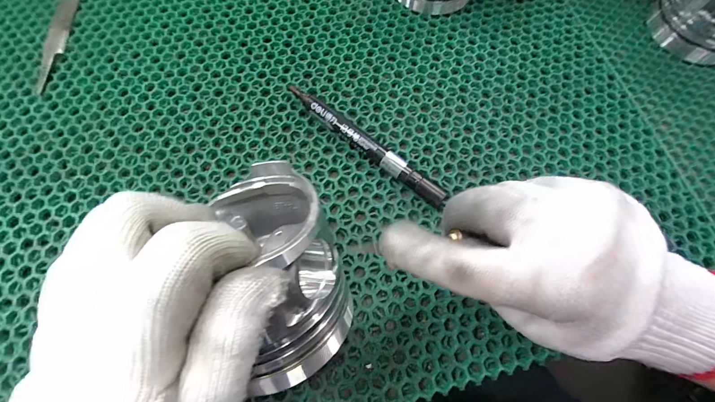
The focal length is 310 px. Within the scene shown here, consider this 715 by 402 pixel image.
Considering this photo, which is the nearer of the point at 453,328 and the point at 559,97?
the point at 453,328

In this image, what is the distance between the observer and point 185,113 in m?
0.277

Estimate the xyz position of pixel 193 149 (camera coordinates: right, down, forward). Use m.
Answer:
(-0.139, -0.044, 0.266)

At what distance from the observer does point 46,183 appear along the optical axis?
9.94 inches

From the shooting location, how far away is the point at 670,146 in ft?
0.914

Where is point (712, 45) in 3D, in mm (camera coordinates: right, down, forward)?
(336, -147, 295)

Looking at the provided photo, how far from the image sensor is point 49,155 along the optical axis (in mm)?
262

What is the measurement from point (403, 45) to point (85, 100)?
0.970ft

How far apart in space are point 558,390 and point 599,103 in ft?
0.999

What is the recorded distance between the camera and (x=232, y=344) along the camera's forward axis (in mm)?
109

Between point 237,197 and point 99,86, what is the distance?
20.9 centimetres

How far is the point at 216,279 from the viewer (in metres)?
0.111

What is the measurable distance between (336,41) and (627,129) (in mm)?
278

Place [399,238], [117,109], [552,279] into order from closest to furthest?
[552,279]
[399,238]
[117,109]

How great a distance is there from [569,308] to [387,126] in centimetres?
19.4

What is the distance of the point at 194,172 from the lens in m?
0.260

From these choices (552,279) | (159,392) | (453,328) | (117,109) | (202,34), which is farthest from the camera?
(202,34)

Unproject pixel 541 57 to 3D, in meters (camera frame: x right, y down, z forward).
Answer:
(0.178, -0.139, 0.302)

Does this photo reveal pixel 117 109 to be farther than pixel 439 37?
No

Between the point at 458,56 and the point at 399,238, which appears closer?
the point at 399,238

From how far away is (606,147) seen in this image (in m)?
0.271

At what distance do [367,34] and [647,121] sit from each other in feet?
0.882

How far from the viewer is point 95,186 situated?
0.252m
